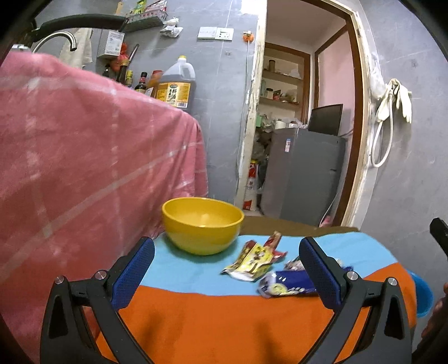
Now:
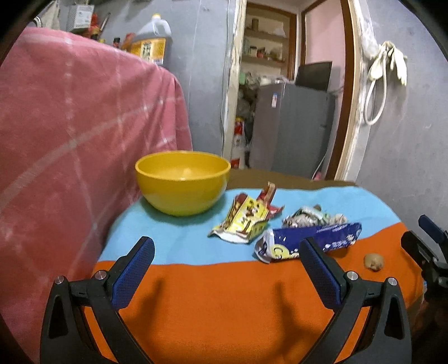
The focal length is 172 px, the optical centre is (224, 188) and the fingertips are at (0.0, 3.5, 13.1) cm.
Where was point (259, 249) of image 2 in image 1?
[262, 286]
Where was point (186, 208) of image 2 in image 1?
[203, 248]
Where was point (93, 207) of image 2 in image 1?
[124, 238]
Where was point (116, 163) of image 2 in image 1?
[144, 202]
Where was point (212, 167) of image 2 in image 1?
[227, 215]
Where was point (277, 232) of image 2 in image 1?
[279, 274]
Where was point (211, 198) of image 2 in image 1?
[225, 243]
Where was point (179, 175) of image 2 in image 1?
[198, 219]
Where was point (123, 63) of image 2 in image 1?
[155, 113]
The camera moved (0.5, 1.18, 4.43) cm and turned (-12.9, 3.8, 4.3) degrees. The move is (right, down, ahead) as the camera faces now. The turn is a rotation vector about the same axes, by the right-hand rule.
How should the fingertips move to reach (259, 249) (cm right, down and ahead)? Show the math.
Match in image 1: (262, 286)
Lens distortion: too large to triangulate
Estimated depth: about 17.0 cm
Right of the camera: about 3.6 cm
Down from the camera: about 6.4 cm
Offset = (right, down, depth) - fingertips = (3.6, 6.4, 17.0) - (0.0, 3.5, 13.1) = (3.6, 2.9, 3.9) cm
Would the fingertips close on that exact spot? no
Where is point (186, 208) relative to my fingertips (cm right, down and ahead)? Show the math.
Match in image 1: (203, 248)
Lens distortion: too large to triangulate
Estimated depth: about 20.7 cm
Right of the camera = (x - centre x) * depth / focal length = (186 - 224) * 20.7 / 172 = -4.6 cm
Down from the camera = (y - centre y) * depth / focal length = (208 - 188) * 20.7 / 172 = 2.4 cm
Offset = (right, down, depth) - fingertips = (-4.6, 2.4, 20.7) - (0.0, 3.5, 13.1) = (-4.6, -1.1, 7.6) cm
Would the fingertips close on that exact spot? no
